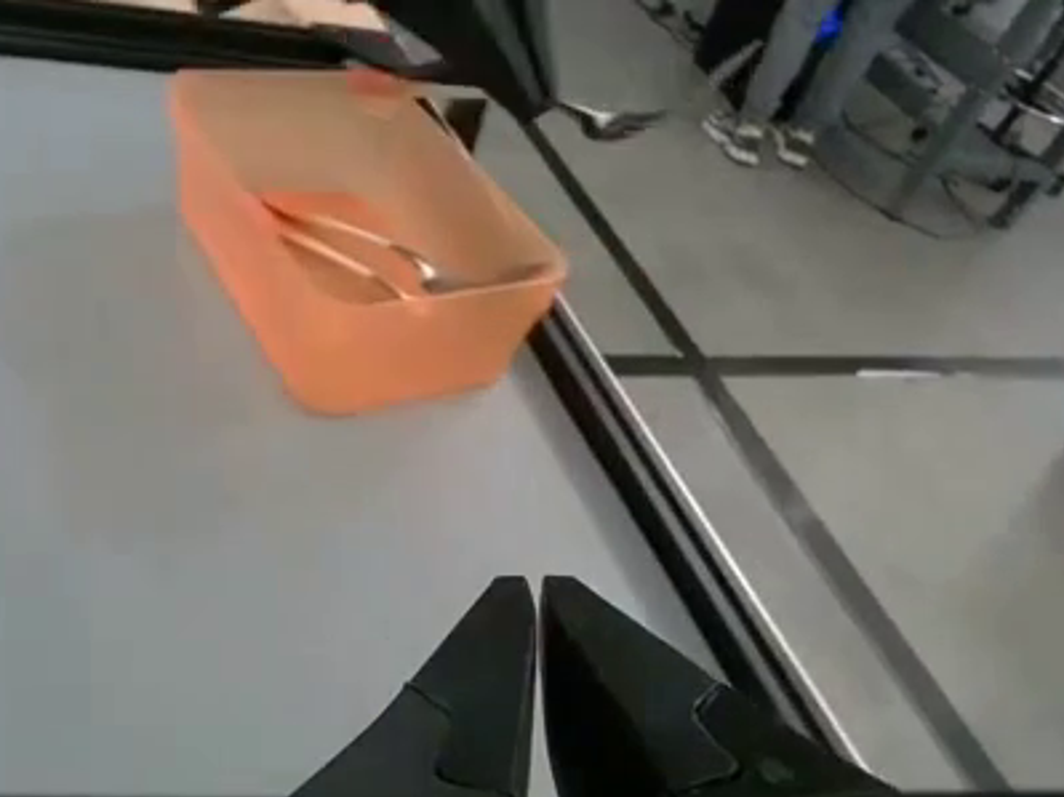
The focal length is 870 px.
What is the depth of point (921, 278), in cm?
266.9
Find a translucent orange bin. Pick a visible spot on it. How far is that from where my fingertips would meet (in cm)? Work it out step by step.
Where the fingertips would meet: pixel (553, 617), depth ≈ 10.9 cm
Translucent orange bin: pixel (318, 137), depth ≈ 47.2 cm
Forward = object depth - fingertip depth = 47.2 - 10.9 = 36.3 cm
Right of the fingertips ≈ -9.2 cm
Down from the fingertips ≈ -19.9 cm
Distance = √(forward² + right² + down²) = √(36.3² + (-9.2)² + (-19.9)²) = 42.4 cm
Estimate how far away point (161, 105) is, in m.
0.506
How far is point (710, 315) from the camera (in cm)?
218.7
